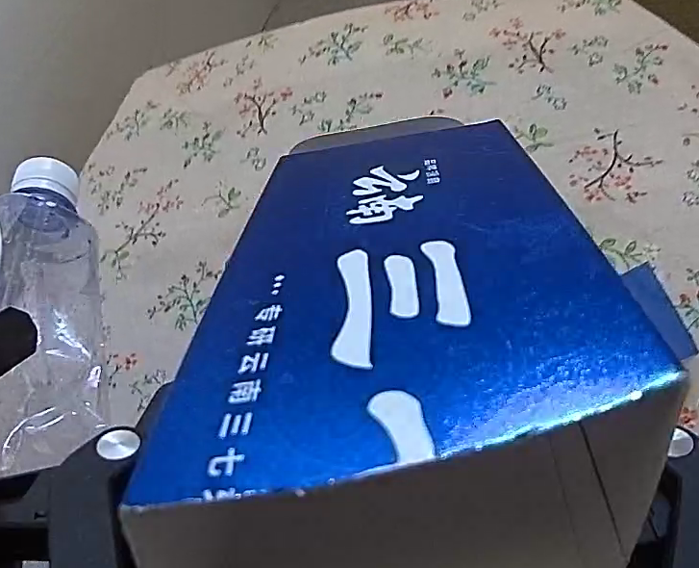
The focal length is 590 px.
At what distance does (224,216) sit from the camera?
15.28 inches

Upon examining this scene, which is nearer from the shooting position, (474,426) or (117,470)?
(474,426)

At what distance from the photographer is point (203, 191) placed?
1.347ft

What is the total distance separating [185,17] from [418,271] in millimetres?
857

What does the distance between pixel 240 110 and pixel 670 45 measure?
318 mm

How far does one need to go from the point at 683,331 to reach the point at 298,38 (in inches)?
14.20

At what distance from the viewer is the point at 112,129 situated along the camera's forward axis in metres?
0.509

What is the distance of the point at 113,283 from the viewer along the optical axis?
401 mm

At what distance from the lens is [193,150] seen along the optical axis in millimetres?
437

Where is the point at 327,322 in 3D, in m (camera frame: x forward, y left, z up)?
(0.079, 0.003, -0.005)

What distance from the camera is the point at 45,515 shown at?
7.4cm

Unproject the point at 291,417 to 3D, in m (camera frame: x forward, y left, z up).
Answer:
(0.066, 0.007, -0.015)

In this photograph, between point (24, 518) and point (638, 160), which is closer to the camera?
point (24, 518)

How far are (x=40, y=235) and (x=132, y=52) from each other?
607mm

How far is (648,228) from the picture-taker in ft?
0.929

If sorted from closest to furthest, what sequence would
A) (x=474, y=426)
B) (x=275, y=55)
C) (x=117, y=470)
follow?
(x=474, y=426) → (x=117, y=470) → (x=275, y=55)

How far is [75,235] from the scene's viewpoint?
22.0 cm

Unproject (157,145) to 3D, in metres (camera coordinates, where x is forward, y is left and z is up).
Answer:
(0.462, 0.160, 0.109)

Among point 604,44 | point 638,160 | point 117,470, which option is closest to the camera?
point 117,470

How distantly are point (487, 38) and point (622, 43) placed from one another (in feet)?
0.313

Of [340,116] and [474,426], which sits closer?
[474,426]

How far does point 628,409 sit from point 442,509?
0.021 metres

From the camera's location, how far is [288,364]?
0.242ft
